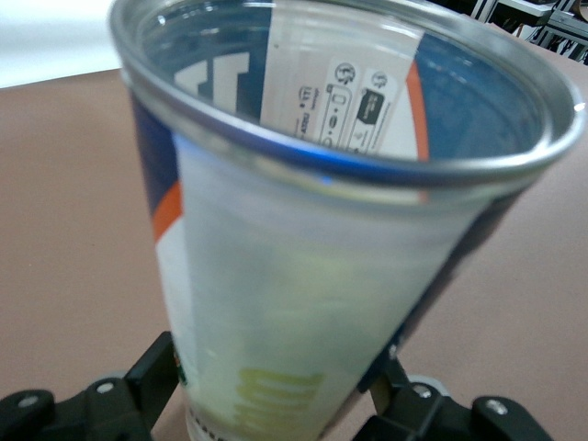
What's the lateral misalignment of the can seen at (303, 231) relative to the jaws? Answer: Right: 1.2 centimeters
